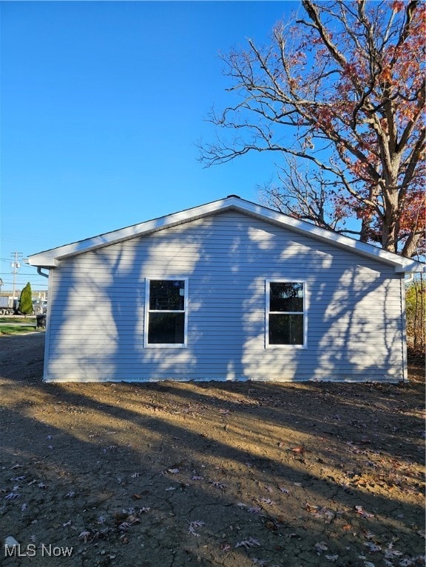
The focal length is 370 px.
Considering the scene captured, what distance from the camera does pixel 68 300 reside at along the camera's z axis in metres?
8.05

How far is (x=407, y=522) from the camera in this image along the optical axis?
3004mm

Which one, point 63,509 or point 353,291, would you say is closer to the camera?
point 63,509

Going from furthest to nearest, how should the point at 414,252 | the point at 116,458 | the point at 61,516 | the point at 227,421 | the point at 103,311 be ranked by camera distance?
the point at 414,252 > the point at 103,311 > the point at 227,421 > the point at 116,458 > the point at 61,516

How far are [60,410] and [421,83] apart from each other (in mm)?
11946

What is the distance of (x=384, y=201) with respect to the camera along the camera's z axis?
12.3 metres

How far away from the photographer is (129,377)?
8.09 meters

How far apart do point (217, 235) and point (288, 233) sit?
65.0 inches

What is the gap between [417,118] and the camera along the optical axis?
421 inches

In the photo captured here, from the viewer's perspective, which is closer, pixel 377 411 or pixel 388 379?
pixel 377 411

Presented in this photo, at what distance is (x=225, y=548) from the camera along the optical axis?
265 cm

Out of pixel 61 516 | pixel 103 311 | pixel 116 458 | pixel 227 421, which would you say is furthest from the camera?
pixel 103 311

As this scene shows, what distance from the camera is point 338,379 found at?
27.7 ft

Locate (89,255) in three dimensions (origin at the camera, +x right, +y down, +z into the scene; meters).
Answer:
(-2.72, -0.63, 8.16)

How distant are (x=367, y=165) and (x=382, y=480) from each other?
35.5 ft

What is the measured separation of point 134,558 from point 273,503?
1283mm

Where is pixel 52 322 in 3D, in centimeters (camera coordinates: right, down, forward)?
(-345, 84, 799)

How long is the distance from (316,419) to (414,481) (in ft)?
6.81

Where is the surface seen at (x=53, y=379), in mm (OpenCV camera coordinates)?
(-3429, 2077, 7988)

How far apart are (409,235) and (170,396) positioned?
9.75m

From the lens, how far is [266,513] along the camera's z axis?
3113mm

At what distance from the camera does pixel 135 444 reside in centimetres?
468

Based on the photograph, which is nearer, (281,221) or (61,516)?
(61,516)
